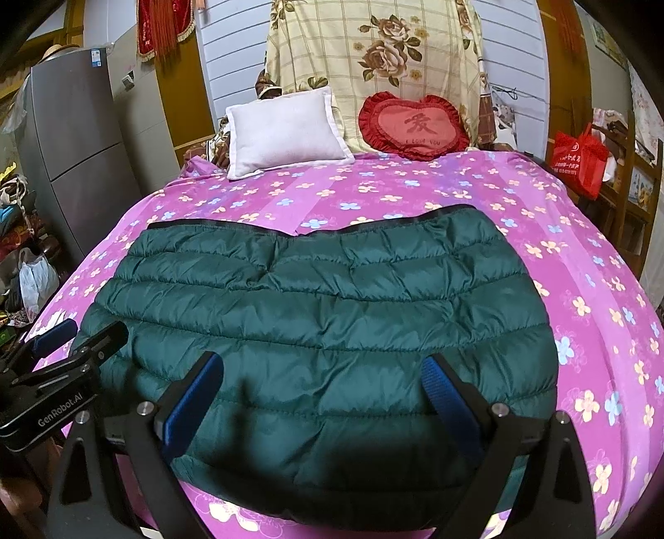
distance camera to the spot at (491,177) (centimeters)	58
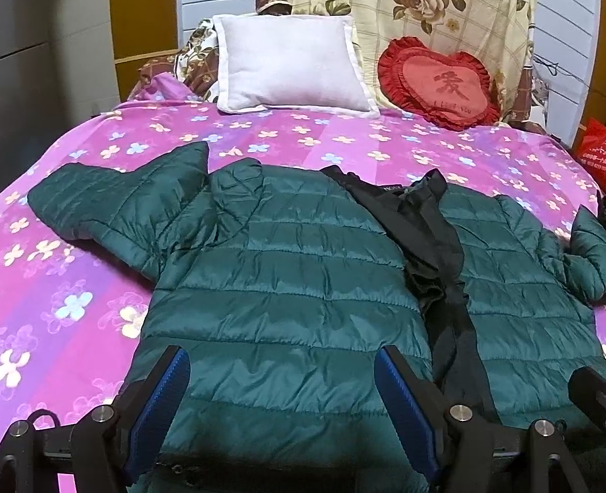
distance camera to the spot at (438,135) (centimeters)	69
